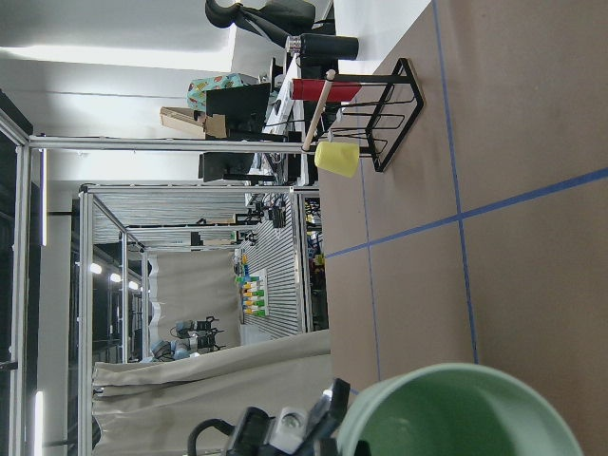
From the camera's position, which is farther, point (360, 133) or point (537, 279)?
point (360, 133)

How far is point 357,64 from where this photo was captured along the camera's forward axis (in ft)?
4.673

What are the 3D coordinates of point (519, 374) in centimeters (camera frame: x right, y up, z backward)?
(29.9, -20.7, -60.9)

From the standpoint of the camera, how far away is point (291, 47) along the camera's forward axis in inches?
54.54

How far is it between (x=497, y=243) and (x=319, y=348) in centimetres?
146.9

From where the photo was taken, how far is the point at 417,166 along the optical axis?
864 millimetres

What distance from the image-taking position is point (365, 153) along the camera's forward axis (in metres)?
1.068

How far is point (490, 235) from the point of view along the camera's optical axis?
2.153ft

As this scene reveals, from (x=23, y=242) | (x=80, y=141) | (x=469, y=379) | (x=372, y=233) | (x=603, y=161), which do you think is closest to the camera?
(x=469, y=379)

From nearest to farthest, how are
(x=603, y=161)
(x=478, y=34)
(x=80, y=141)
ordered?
(x=603, y=161) < (x=478, y=34) < (x=80, y=141)

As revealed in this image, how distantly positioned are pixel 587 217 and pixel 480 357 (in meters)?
0.298

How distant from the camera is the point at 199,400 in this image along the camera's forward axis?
1886mm

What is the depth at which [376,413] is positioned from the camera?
0.221 meters

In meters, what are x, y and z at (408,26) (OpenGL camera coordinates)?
(0.258, 0.500, -1.091)

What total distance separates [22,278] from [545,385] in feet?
4.403

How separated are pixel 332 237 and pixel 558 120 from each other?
926mm

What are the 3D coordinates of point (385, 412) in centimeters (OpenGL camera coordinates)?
(4.0, -9.3, -21.8)

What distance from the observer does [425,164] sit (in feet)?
2.742

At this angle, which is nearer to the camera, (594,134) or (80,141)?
(594,134)

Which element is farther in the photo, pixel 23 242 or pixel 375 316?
pixel 23 242

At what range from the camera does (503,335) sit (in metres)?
0.636

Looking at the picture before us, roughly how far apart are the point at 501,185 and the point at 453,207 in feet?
0.398

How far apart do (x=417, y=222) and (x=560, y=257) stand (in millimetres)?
353
